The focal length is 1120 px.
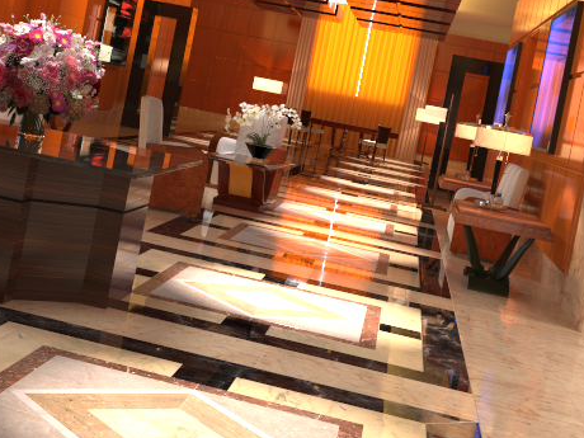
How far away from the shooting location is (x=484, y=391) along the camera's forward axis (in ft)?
18.5

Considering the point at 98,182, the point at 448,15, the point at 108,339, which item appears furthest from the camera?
the point at 448,15

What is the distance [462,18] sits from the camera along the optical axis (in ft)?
103

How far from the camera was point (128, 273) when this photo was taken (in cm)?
596

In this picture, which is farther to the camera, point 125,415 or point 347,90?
point 347,90

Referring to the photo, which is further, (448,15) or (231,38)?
(231,38)

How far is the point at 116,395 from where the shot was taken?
425 centimetres

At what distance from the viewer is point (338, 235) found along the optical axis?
10771mm

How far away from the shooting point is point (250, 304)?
6548 millimetres

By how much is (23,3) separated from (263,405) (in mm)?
13053

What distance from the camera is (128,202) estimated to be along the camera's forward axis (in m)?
5.61

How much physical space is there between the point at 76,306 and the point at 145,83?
1646 cm

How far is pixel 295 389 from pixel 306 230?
228 inches

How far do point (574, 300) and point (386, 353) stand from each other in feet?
9.64

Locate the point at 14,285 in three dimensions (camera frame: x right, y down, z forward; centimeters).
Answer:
(-133, 32, 537)

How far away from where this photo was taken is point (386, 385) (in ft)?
17.5

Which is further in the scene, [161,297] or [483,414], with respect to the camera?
[161,297]

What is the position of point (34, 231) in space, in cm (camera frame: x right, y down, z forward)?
(-124, 7, 539)

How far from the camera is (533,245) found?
37.3 ft

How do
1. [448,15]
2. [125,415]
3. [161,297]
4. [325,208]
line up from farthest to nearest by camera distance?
[448,15], [325,208], [161,297], [125,415]

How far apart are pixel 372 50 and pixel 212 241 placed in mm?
24244

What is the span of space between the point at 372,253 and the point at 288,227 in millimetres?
959

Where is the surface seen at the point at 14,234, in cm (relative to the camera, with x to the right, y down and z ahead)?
(-130, 8, 522)
